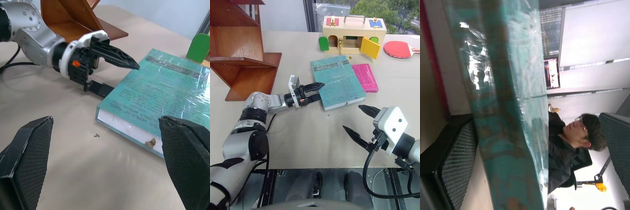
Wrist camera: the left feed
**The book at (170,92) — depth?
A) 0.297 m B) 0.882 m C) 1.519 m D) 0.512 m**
A) 0.297 m

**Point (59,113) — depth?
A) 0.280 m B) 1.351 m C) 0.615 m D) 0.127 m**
A) 0.280 m

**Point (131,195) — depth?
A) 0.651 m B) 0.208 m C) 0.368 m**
B) 0.208 m

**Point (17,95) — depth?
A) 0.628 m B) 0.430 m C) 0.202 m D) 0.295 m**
D) 0.295 m

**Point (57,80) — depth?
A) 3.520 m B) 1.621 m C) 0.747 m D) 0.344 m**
D) 0.344 m

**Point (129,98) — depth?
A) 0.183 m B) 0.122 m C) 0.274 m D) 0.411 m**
C) 0.274 m

